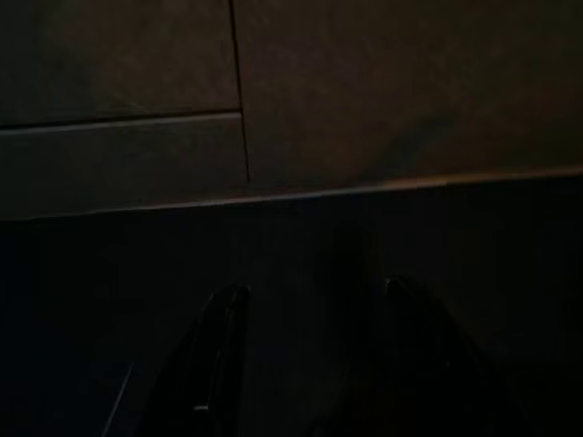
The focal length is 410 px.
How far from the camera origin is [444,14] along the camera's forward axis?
31.6 centimetres

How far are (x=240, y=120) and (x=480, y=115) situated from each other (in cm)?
28.8

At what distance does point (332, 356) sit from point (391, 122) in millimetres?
412

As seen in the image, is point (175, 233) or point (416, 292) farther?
point (175, 233)

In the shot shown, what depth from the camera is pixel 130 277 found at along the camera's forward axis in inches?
28.22

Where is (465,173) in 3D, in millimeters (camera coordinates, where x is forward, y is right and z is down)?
(680, 296, -77)

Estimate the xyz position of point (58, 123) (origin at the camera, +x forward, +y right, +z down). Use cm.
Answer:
(40.4, -23.4, -9.6)

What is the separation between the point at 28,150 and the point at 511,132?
23.57 inches

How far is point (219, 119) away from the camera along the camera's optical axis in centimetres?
42.7

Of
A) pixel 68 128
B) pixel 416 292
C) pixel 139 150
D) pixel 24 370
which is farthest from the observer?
pixel 24 370

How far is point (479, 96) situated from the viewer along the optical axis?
0.44m

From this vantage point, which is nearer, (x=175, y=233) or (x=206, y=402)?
(x=206, y=402)

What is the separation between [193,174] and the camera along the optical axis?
1.836ft

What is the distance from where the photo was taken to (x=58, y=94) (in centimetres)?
36.0

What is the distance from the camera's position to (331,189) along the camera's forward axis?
72.1 cm

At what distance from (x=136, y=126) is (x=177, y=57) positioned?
0.392ft

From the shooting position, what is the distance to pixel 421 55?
36.4 cm

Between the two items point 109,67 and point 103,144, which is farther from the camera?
point 103,144

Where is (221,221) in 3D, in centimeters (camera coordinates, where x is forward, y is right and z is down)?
(74.6, -12.8, 0.5)

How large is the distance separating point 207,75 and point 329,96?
12.5cm

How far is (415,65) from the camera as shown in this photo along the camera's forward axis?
1.232ft

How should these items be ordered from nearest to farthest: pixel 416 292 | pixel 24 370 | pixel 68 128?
pixel 416 292, pixel 68 128, pixel 24 370

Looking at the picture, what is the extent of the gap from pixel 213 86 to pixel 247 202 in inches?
15.25
